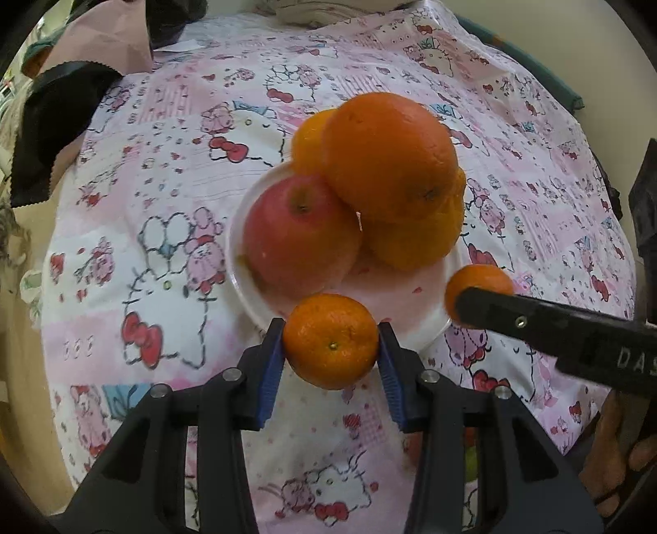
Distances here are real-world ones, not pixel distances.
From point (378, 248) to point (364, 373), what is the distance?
10.6cm

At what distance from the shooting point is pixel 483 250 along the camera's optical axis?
248 mm

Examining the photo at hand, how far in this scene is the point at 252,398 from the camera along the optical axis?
0.225ft

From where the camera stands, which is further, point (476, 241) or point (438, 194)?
point (476, 241)

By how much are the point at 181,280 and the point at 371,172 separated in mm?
159

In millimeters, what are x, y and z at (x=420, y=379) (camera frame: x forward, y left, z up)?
(74, -30, -39)

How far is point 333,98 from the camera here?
0.329 metres

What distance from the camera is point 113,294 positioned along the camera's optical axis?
0.151m

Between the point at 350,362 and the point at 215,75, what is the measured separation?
0.460m

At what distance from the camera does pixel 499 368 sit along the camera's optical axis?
0.185 metres

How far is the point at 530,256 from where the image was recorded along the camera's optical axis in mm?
252

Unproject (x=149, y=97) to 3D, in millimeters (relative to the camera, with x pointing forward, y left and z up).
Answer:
(252, 279, 255)

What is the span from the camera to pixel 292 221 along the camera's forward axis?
0.143 metres

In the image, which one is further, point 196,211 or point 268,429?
point 196,211

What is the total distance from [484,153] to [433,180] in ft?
1.079

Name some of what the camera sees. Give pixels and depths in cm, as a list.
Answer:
- apple (302, 234): 14.2 cm
- mandarin (331, 341): 9.7 cm
- plate (246, 288): 16.3 cm
- big orange (390, 156): 9.7 cm

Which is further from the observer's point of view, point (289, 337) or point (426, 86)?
point (426, 86)

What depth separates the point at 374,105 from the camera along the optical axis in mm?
102
